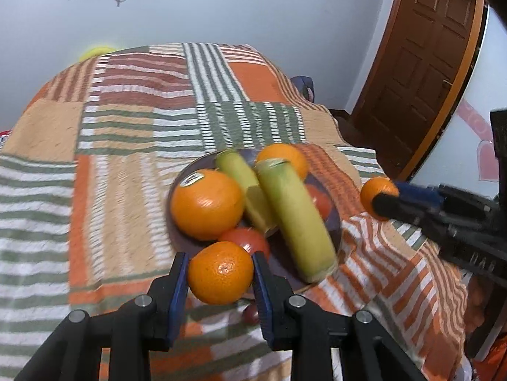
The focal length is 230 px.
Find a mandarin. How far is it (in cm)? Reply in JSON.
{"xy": [220, 273], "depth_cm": 10.0}
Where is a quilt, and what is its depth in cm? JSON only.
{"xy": [36, 184], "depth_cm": 20.9}
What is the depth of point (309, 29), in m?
1.134
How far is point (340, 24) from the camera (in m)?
1.136
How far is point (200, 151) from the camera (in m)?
0.342
